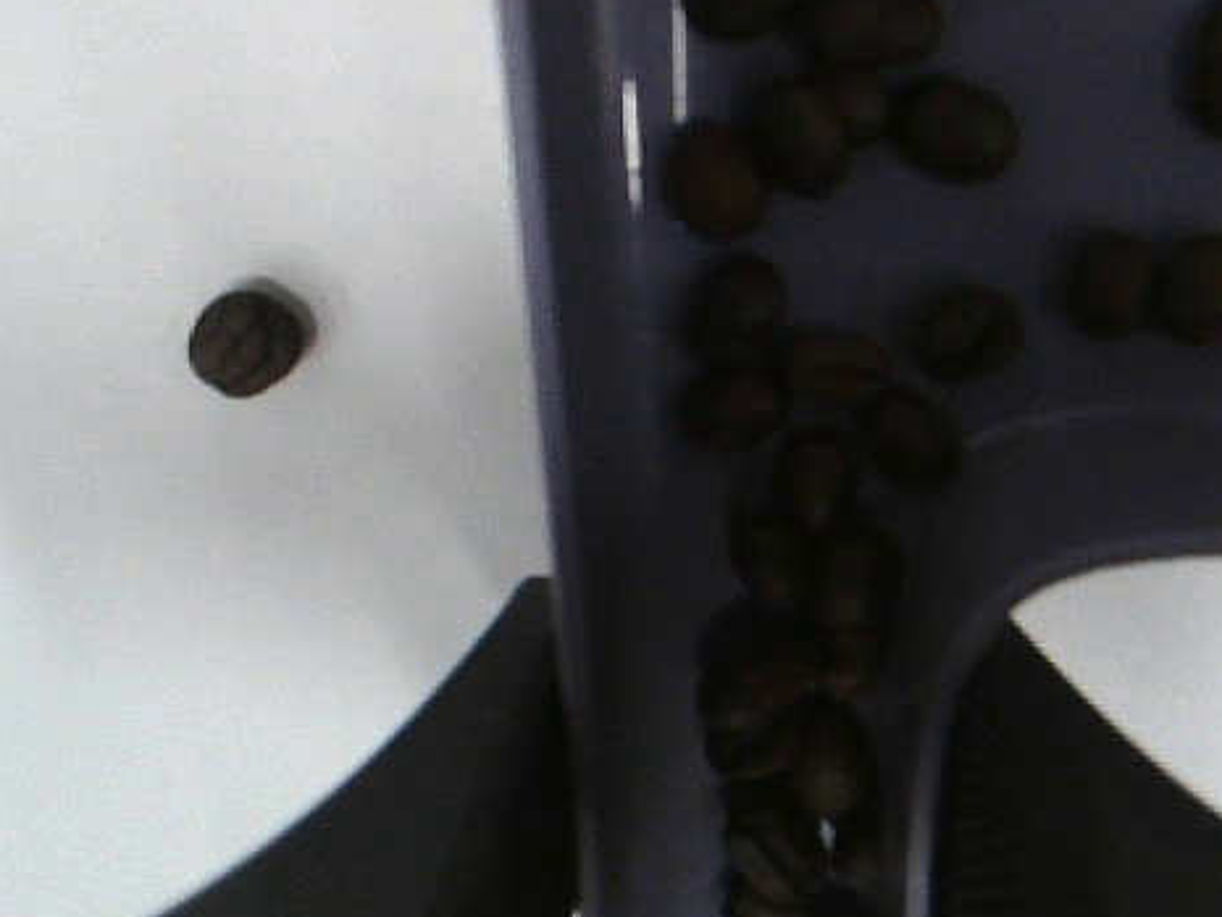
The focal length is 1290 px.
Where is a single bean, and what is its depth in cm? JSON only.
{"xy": [248, 340], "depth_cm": 12.0}
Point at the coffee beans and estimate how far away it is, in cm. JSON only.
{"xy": [805, 442], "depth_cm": 11.8}
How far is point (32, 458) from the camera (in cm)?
12.9
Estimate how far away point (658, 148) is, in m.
0.113
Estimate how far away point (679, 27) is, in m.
0.110
